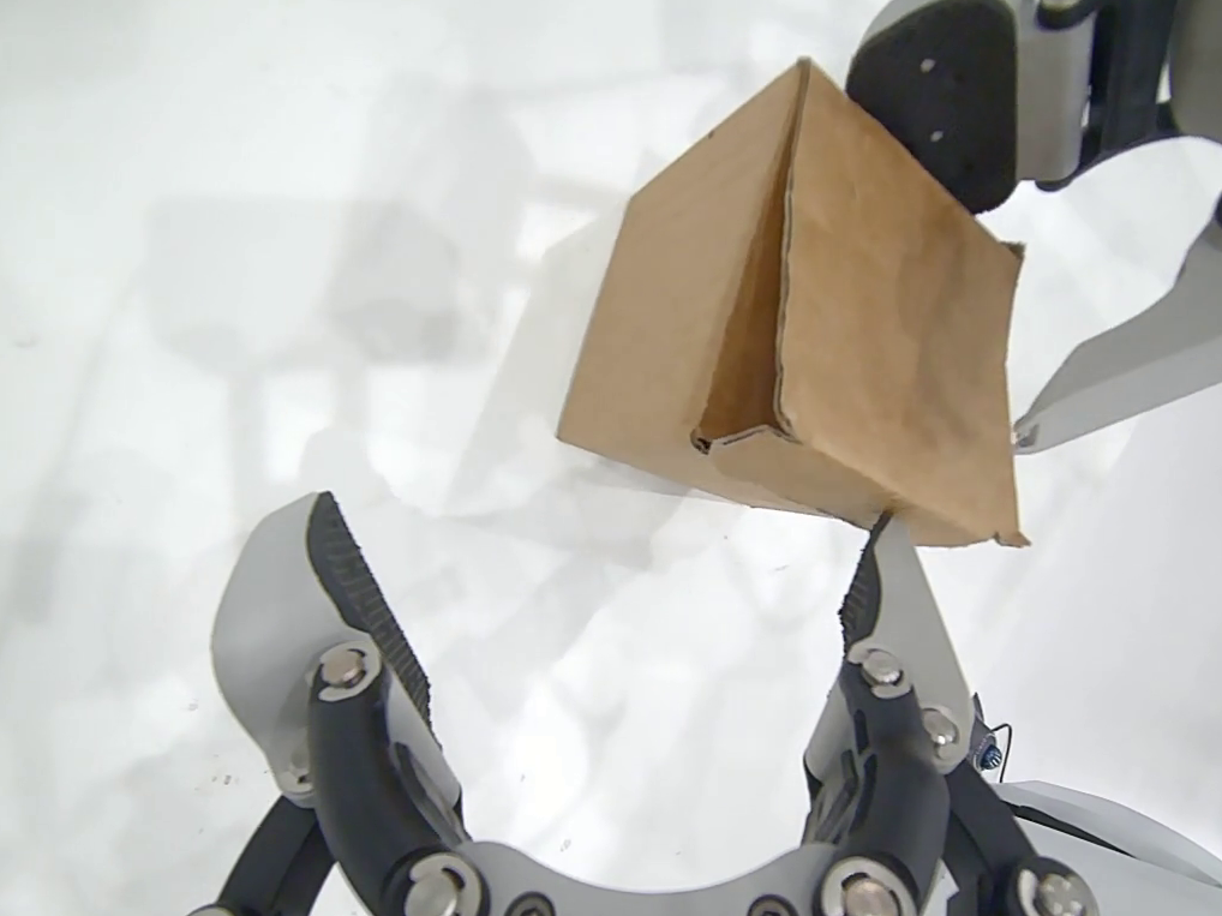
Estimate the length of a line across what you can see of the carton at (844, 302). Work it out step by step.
Real span ≈ 10.9 cm
Opposite edges: (617, 236), (1008, 350)
Apparent span = √((1008 - 617)² + (350 - 236)²) = 407 px
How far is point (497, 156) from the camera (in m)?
0.159
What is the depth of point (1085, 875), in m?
0.323
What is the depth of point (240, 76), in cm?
12.9
